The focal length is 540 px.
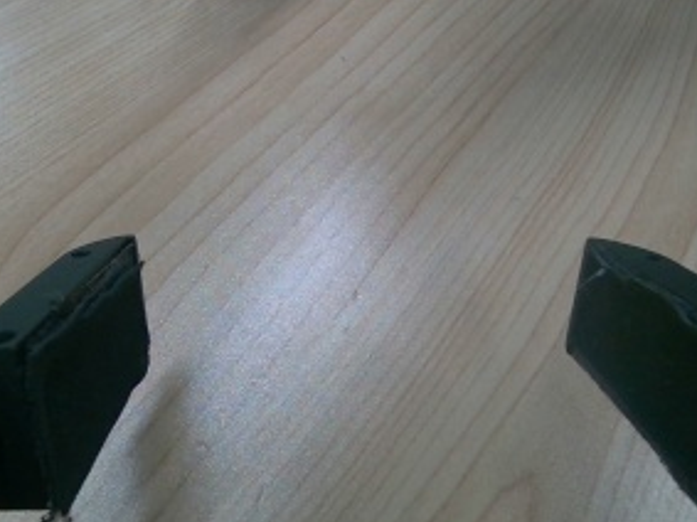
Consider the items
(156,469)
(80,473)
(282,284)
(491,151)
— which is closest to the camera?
(80,473)

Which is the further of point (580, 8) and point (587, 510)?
point (580, 8)

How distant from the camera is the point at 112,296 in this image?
0.269 feet

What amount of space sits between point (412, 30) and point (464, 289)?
0.099 meters

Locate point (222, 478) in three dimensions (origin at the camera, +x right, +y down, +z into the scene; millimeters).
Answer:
(-26, 45, 107)

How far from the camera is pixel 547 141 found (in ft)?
0.540

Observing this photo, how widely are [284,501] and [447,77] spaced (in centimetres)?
13.5

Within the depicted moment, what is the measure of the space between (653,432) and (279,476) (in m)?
0.069

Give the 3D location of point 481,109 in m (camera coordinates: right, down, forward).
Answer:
(0.041, -0.047, 0.168)

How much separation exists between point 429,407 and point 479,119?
0.302 ft

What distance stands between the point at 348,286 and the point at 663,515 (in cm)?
8.4

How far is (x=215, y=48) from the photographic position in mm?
170

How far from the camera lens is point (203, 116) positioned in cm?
15.5

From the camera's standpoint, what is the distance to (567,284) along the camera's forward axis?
0.459 ft

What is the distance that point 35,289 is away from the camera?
0.075 metres

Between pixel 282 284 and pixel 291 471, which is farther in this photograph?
pixel 282 284

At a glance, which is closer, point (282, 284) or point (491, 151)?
point (282, 284)

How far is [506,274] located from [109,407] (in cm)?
9.9

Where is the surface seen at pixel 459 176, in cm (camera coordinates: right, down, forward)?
(3.1, -2.4, 15.4)

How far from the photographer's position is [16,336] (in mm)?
64

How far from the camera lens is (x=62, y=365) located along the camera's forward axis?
0.069m

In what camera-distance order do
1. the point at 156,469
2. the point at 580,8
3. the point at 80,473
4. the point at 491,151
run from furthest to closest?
the point at 580,8 → the point at 491,151 → the point at 156,469 → the point at 80,473

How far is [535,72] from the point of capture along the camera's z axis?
18.0 cm
